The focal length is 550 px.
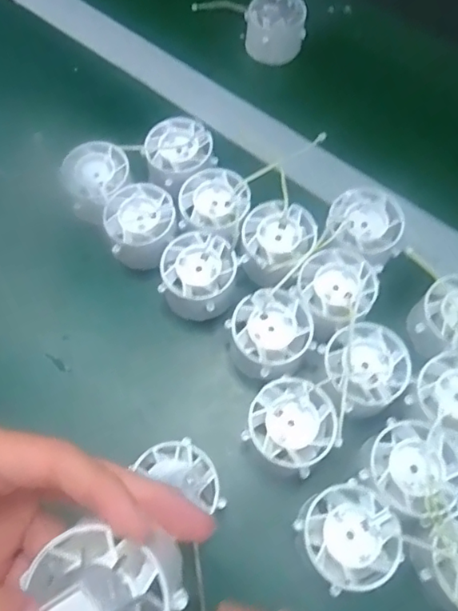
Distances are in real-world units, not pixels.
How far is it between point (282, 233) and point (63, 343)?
0.565 metres

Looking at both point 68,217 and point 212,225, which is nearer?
point 212,225

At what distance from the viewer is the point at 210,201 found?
0.383 meters

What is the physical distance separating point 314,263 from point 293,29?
0.758 feet

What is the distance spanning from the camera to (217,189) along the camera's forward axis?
0.384m

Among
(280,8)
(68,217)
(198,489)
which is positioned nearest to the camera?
(198,489)

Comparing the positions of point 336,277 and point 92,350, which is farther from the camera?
point 92,350

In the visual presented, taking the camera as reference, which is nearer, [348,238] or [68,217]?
[348,238]

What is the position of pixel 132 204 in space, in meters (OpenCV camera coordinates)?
(-0.068, -0.071, 0.378)

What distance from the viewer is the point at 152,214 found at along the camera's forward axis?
0.379 m

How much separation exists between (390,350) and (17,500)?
0.736 ft

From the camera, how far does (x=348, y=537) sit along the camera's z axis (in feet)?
0.987

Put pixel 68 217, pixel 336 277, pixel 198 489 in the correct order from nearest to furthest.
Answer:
pixel 198 489 < pixel 336 277 < pixel 68 217

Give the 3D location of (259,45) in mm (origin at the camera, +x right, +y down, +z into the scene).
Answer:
(26, -224, 465)

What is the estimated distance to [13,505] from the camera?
217 mm

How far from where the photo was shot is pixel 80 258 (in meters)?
0.809

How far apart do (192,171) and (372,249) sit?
0.135m

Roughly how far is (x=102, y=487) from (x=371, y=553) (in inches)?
6.77

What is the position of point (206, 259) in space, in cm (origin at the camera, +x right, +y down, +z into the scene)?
(-1.5, -3.1, 36.6)

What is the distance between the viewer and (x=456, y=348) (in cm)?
34.0

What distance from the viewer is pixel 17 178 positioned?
2.484 ft

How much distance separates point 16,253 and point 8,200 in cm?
8.2

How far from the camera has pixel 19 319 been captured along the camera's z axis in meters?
0.850
